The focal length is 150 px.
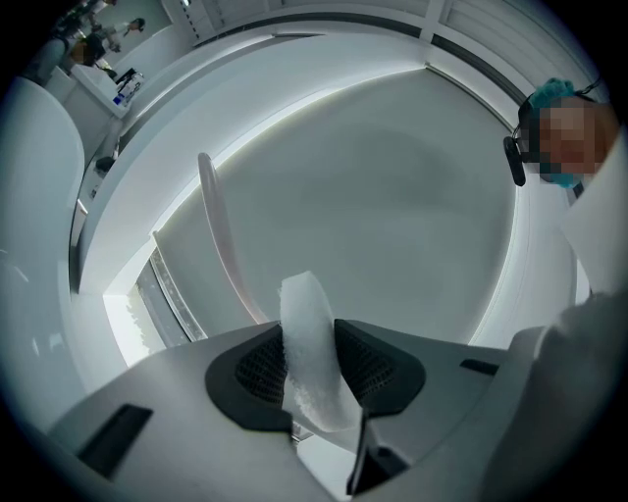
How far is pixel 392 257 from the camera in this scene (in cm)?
27.4

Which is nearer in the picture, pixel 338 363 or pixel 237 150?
pixel 338 363

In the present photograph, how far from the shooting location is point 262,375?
6.3cm

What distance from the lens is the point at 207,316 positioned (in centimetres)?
26.9

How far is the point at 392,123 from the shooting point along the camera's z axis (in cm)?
34.6

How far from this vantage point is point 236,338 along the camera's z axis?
6.3cm

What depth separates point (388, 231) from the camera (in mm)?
284

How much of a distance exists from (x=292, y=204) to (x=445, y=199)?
38.1 cm

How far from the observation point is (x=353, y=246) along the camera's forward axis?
0.282 m

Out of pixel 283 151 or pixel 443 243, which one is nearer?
pixel 443 243

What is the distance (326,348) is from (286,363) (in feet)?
0.091

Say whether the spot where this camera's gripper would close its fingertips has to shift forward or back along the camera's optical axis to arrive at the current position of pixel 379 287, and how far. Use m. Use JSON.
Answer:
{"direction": "forward", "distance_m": 0.155}

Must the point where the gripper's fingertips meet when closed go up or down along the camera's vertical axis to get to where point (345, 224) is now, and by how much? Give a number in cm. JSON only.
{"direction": "up", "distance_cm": 10.6}

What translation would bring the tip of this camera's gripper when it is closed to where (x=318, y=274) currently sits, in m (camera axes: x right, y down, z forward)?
(0.001, -0.009, 0.166)

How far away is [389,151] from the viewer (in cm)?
32.3

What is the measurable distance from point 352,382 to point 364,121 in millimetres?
559

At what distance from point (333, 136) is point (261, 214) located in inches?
11.02

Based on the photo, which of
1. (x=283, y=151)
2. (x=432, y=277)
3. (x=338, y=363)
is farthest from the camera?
(x=283, y=151)

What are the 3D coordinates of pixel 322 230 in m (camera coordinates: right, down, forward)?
(0.017, -0.039, 0.291)

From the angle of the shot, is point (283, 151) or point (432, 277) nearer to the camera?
point (432, 277)

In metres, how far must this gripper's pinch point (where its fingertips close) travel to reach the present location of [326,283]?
0.163

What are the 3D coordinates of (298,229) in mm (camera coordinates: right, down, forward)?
(-29, -41, 294)

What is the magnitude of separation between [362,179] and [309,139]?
0.181 m

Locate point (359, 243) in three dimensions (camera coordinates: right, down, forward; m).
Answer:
(0.090, -0.013, 0.282)

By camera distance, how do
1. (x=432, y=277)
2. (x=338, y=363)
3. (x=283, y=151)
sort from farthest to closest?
(x=283, y=151) > (x=432, y=277) > (x=338, y=363)

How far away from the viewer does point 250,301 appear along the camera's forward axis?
273 millimetres

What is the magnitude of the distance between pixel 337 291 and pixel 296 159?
316mm
